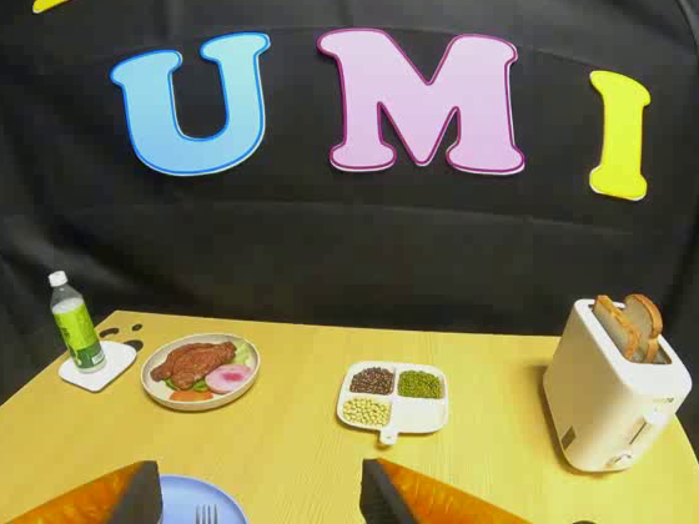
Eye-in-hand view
Seen from the camera, which is farther off, the yellow wooden worktop located at (291, 444) or the surface at (76, 208)?
Answer: I'd go with the surface at (76, 208).
Estimate the distance that separates the white coaster located at (117, 362) and the surface at (76, 208). Report lengths in cm.
Answer: I get 45.3 cm.
Q: distance between the surface at (298, 241) and the yellow wooden worktop located at (291, 444)? Report lengths in cm.
Answer: I get 45.3 cm.
In this photo, does the round blue plate located at (230, 522) lie less than 20 cm from the point the shot was taken from? Write 1 for yes and 0 for no.
Answer: 0
Estimate the real-world distance between the surface at (522, 505) and the round blue plate located at (230, 522). Report lengths in cm.
Answer: Close to 32.7 cm.
Depth check: is the white coaster located at (117, 362) in front of the surface at (189, 154) from the camera's point of view? Write 1 for yes and 0 for no.
Answer: 1
Distance of the surface at (298, 241) from the lens? Report lengths in cm.
Answer: 79.5 cm or so.
